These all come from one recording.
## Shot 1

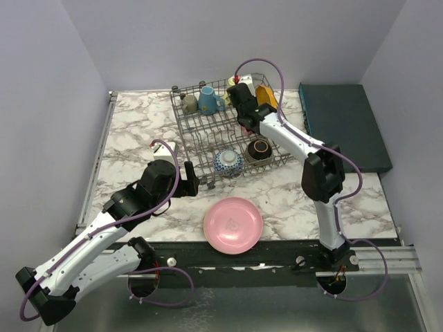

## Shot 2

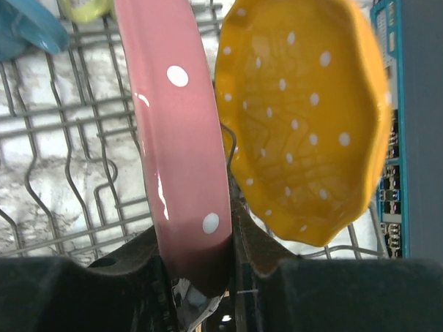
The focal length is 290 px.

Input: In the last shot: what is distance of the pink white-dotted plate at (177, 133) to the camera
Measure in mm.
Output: 89mm
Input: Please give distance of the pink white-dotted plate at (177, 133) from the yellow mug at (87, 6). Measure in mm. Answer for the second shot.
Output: 238mm
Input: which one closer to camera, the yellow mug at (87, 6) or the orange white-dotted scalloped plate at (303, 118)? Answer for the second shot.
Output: the orange white-dotted scalloped plate
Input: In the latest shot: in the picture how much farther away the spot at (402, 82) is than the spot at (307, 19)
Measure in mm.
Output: 165mm
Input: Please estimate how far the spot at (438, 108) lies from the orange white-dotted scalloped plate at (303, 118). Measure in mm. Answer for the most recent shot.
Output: 258mm
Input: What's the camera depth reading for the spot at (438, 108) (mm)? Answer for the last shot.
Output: 346mm
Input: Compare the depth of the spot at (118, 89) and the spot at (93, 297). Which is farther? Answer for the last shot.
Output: the spot at (118, 89)
